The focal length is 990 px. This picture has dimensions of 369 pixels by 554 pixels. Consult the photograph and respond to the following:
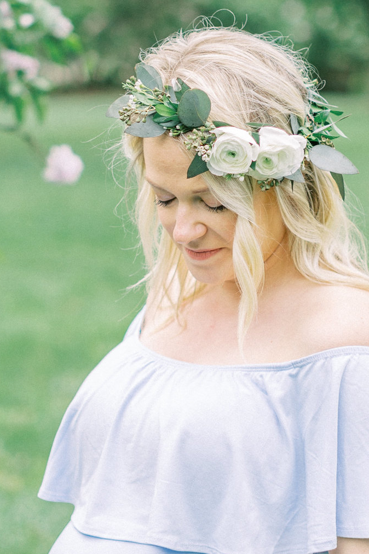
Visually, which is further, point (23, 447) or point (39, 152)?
point (23, 447)

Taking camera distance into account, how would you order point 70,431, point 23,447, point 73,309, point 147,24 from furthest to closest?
point 147,24
point 73,309
point 23,447
point 70,431

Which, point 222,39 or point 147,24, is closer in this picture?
point 222,39

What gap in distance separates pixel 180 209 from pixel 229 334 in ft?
0.82

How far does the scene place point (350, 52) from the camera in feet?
110

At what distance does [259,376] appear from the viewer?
5.48 ft

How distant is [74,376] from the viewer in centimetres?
691

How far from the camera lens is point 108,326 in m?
8.03

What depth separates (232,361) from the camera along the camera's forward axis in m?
1.74

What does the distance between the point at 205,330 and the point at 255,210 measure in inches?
10.3

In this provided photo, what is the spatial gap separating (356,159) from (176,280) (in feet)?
53.1

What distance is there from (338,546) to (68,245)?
978 centimetres

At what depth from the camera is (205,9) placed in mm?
28933

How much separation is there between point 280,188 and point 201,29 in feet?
1.54

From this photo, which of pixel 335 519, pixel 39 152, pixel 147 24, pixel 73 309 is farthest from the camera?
pixel 147 24

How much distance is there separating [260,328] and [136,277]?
27.0 feet

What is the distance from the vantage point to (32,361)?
7.23 metres

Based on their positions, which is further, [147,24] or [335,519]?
[147,24]

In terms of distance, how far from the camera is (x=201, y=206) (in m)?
1.72

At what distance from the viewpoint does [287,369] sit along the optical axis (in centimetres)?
165

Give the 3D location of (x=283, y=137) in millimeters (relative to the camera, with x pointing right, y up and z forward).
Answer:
(162, 228, 1635)

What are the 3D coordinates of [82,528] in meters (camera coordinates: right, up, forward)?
(-0.19, -0.48, 1.85)

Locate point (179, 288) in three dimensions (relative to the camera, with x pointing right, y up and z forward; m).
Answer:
(-0.01, -0.02, 2.01)
